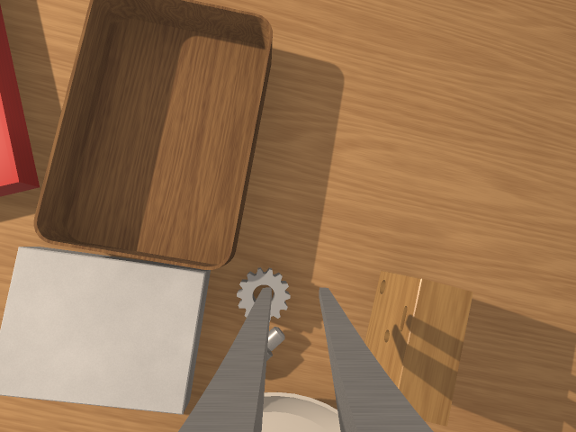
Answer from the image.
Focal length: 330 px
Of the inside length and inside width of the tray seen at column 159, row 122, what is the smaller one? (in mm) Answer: 111
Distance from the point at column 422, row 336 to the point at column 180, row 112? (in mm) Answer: 209
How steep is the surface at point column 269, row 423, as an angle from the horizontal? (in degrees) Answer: 0
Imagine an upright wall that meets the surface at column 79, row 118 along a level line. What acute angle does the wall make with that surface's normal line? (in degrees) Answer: 90
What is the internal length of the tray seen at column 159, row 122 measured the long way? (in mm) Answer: 162
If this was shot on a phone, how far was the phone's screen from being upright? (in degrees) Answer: 83
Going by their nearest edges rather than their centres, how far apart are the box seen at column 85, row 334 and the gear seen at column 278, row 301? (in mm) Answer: 21
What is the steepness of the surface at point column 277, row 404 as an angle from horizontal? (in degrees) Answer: 35
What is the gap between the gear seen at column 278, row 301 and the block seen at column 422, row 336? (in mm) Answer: 60
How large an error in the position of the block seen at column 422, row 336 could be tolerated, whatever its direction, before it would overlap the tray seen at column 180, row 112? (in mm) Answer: 103
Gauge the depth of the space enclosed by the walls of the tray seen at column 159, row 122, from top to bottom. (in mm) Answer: 30
